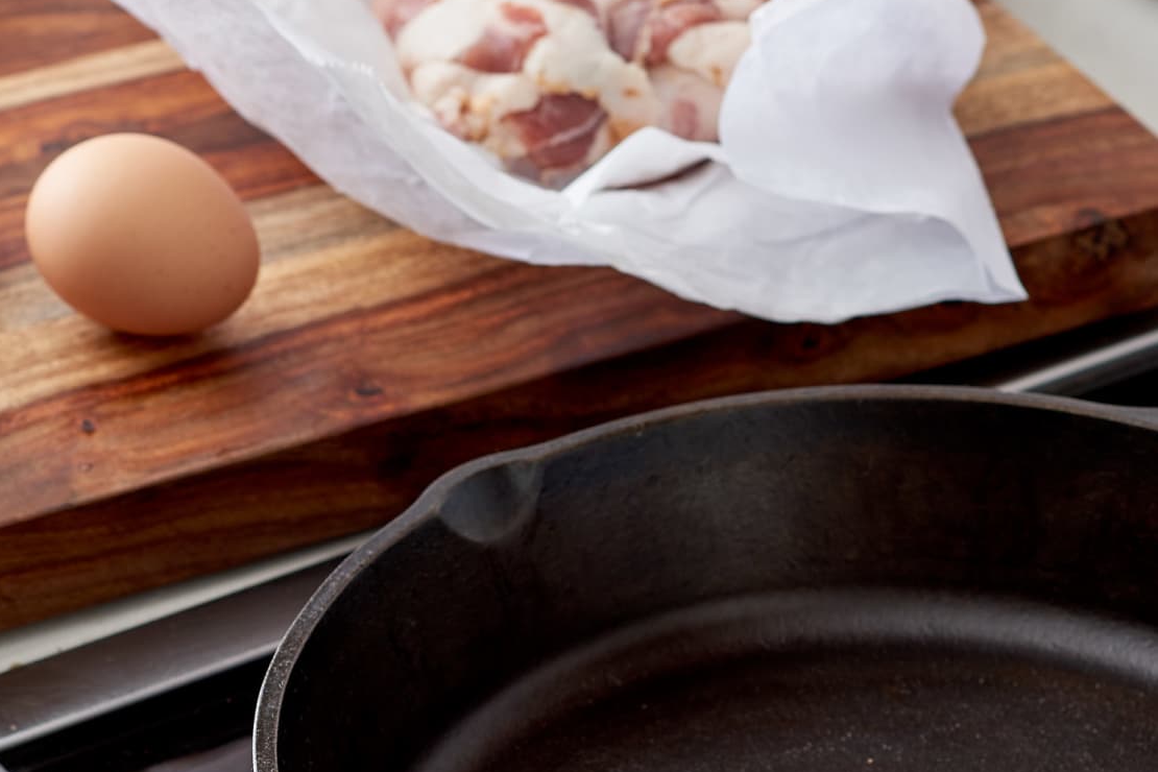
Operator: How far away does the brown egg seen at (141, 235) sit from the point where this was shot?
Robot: 74cm or so.
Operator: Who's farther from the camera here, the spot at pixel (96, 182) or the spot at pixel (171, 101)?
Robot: Probably the spot at pixel (171, 101).
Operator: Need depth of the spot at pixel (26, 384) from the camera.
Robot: I'd say 75cm.
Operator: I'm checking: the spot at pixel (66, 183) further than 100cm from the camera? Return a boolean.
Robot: false
